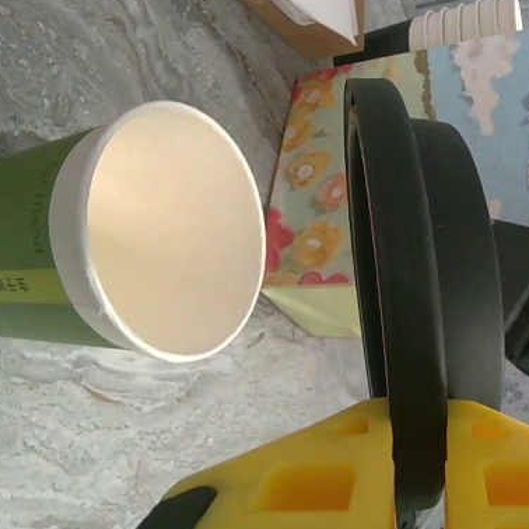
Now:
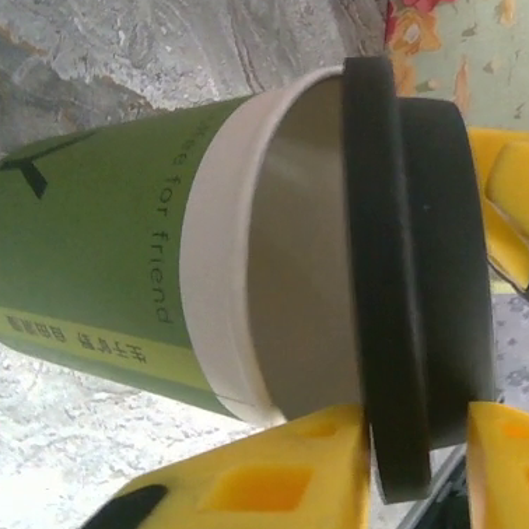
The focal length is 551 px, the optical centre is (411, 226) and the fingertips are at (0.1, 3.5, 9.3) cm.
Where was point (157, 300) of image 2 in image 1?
[34, 237]
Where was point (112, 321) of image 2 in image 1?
[5, 264]
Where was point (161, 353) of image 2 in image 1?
[37, 278]
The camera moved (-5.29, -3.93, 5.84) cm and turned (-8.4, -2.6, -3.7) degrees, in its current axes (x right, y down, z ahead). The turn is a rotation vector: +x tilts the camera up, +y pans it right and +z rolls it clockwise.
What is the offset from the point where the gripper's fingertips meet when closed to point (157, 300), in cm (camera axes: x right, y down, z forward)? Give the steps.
Same point in image 1: (34, 237)
Lens distortion: small
Without the rotation = (34, 237) rotated by (8.4, 2.6, 3.7) degrees = (68, 134)
Parallax in y = 134 - 300 = -166 px
Pixels from centre = 134 - 226 = -92 px
Depth = (focal length · move down - pixels from centre · move ahead) / parallax = (551 · (-3.93) - (-92) · 5.84) / (-166) = (-2165.43 - (-537.28)) / (-166) = -1628.15 / (-166) = 9.8 cm
Right of the camera = (x - centre x) · depth / focal length = (157 - 411) · 9.8 / 551 = -4.5 cm
Down from the camera = (y - centre y) · depth / focal length = (300 - 226) · 9.8 / 551 = 1.3 cm
Offset = (right, down, depth) - fingertips = (-4.5, 1.3, 9.8) - (0.1, 3.5, 9.3) = (-4.6, -2.2, 0.5) cm
Between the fingers? maybe
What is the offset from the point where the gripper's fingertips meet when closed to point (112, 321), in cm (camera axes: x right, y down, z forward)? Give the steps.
Same point in image 1: (5, 264)
Lens distortion: small
Without the rotation = (5, 264) rotated by (8.4, 2.6, 3.7) degrees = (42, 158)
Parallax in y = 158 - 321 = -163 px
Pixels from centre = 158 - 226 = -68 px
Depth = (focal length · move down - pixels from centre · move ahead) / parallax = (551 · (-3.93) - (-68) · 5.84) / (-163) = (-2165.43 - (-397.12)) / (-163) = -1768.31 / (-163) = 10.8 cm
Right of the camera = (x - centre x) · depth / focal length = (112 - 411) · 10.8 / 551 = -5.9 cm
Down from the camera = (y - centre y) · depth / focal length = (321 - 226) · 10.8 / 551 = 1.9 cm
Offset = (right, down, depth) - fingertips = (-5.9, 1.9, 10.8) - (0.1, 3.5, 9.3) = (-6.0, -1.6, 1.5) cm
Between the fingers? no
